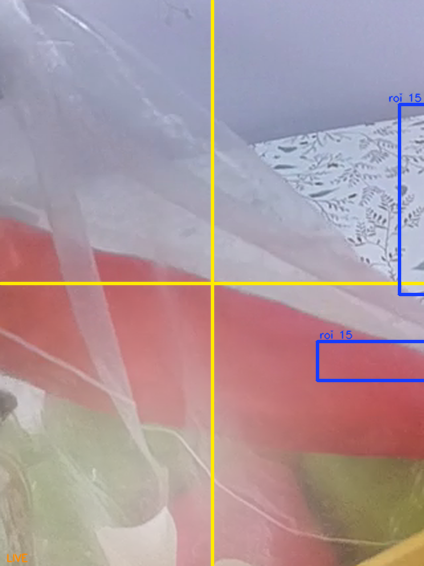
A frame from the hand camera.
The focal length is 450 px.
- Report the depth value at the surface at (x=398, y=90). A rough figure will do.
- About 59 centimeters.
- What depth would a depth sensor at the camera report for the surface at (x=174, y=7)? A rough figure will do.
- About 55 centimeters.
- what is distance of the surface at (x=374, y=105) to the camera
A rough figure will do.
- About 61 centimeters.
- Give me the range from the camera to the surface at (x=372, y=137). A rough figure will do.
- About 52 centimeters.
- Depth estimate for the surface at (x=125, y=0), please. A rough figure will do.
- About 55 centimeters.
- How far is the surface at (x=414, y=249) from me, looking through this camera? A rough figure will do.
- About 31 centimeters.
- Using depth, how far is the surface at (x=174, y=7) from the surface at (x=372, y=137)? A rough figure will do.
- About 33 centimeters.
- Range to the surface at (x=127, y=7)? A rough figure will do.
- About 56 centimeters.
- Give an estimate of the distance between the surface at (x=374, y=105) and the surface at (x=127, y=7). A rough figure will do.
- About 39 centimeters.
